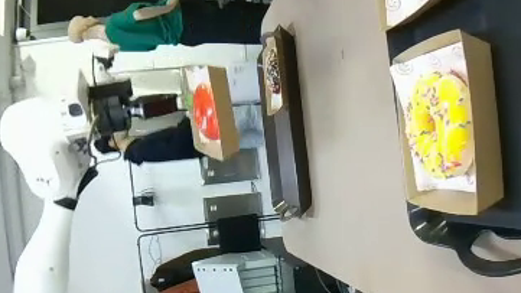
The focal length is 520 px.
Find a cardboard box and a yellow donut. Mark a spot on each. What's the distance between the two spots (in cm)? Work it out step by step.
Cardboard box: pixel (207, 95), depth ≈ 74.2 cm
Yellow donut: pixel (438, 117), depth ≈ 43.0 cm
Gap across the image ≈ 25.4 cm
Depth gap = 74.2 − 43.0 = 31.2 cm
Distance = √(gap across the image² + depth gap²) = √(25.4² + 31.2²) = 40.2 cm
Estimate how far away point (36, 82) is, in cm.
406.0
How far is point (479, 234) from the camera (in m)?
0.43
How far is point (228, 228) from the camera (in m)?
2.76
